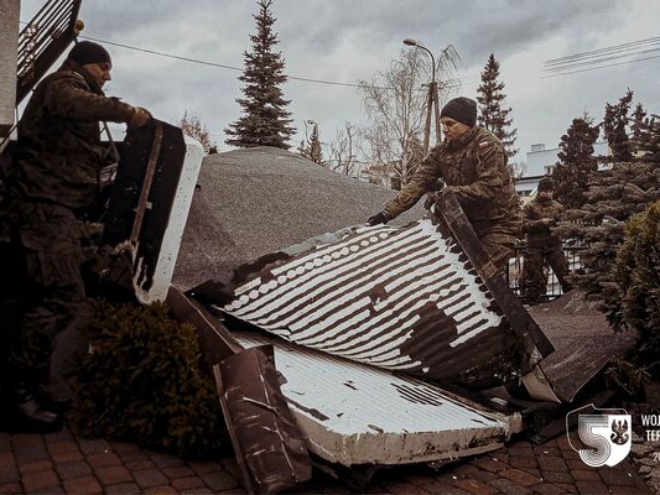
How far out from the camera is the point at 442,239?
148 inches

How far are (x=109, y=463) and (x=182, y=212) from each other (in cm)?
127

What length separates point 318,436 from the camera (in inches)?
98.4

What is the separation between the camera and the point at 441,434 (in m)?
2.79

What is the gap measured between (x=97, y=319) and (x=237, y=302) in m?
0.82

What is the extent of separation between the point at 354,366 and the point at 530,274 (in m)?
6.12

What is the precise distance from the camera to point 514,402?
11.6ft

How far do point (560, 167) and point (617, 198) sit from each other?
14737 mm

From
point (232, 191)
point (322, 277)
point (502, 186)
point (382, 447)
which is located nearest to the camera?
point (382, 447)

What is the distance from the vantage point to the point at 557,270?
8591mm

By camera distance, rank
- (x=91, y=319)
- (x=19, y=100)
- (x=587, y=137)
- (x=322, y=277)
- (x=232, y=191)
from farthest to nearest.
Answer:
(x=587, y=137) > (x=232, y=191) > (x=19, y=100) > (x=322, y=277) > (x=91, y=319)

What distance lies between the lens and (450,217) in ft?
12.3

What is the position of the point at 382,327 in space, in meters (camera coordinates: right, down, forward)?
(0.31, 0.48, 3.52)

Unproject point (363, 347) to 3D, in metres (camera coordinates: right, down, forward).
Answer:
(0.20, 0.59, 3.50)

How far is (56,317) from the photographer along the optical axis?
9.77 feet

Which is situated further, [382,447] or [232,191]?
[232,191]

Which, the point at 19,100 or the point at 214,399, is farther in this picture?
the point at 19,100

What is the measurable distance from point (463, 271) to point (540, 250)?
18.3ft

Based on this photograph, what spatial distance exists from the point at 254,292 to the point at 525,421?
69.7 inches

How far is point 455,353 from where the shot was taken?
11.5ft

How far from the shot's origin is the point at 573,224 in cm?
627

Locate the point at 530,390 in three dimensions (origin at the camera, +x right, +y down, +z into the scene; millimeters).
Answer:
(1239, 883, 3600)

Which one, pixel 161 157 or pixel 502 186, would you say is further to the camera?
pixel 502 186
